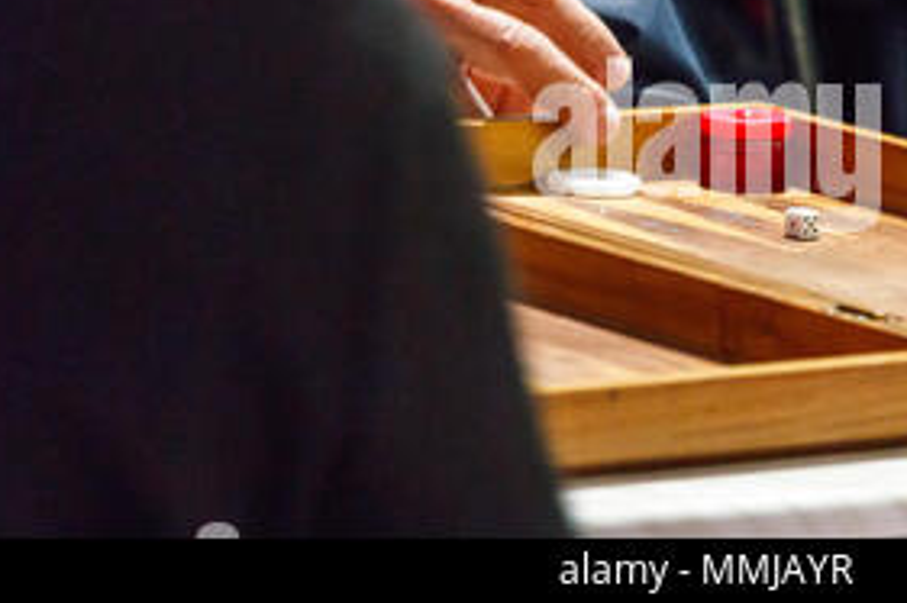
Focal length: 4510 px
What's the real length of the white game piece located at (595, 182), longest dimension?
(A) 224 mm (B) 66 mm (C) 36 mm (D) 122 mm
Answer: (C)
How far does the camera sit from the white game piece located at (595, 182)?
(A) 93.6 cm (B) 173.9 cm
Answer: (B)
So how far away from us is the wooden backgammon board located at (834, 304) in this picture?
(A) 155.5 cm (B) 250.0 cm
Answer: (A)
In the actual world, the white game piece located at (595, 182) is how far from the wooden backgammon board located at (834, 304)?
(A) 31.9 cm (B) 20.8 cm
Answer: (B)
